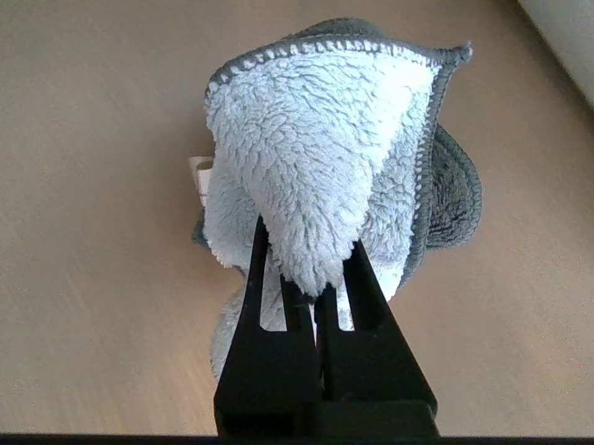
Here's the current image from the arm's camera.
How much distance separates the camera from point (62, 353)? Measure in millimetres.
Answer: Approximately 220 mm.
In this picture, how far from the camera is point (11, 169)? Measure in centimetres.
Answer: Approximately 22.5 cm.
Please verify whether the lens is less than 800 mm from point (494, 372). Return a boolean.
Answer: True
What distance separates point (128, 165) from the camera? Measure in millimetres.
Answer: Approximately 236 mm.
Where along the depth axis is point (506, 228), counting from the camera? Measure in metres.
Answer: Approximately 0.326 m.
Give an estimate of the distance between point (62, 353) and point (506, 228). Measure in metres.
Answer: Approximately 0.325 m.
